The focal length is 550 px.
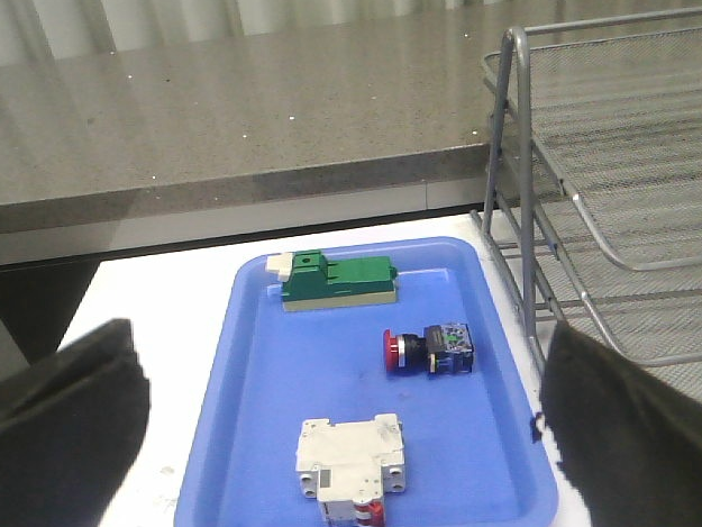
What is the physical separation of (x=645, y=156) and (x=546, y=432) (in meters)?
0.235

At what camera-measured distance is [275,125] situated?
740mm

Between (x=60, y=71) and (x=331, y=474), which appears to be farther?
(x=60, y=71)

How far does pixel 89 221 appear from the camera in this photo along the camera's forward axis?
66.7 cm

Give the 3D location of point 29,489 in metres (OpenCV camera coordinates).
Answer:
(-0.039, 0.028, 0.069)

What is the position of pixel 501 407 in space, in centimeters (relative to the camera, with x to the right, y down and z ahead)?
(11.8, 11.2, 43.9)

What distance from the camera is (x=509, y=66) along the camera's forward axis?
45.6 centimetres

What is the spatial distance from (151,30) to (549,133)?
0.922m

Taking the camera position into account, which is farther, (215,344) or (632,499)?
(215,344)

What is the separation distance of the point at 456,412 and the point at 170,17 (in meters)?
1.000

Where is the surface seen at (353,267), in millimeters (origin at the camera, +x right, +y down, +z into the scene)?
(2, 5, 572)

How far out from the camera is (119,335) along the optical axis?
0.087m

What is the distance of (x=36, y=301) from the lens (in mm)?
736

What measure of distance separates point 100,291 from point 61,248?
0.099 metres

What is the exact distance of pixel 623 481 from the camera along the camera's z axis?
7.8 cm

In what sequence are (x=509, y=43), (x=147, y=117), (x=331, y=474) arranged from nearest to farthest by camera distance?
(x=331, y=474), (x=509, y=43), (x=147, y=117)

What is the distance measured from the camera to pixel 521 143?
423mm

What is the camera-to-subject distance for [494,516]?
0.388m

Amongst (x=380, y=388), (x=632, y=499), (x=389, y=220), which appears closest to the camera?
(x=632, y=499)

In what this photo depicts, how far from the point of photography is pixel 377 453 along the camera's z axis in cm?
39.6

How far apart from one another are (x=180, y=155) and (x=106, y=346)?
65.6 centimetres

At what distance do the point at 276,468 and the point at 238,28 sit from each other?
0.957m

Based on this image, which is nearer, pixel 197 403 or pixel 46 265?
pixel 197 403
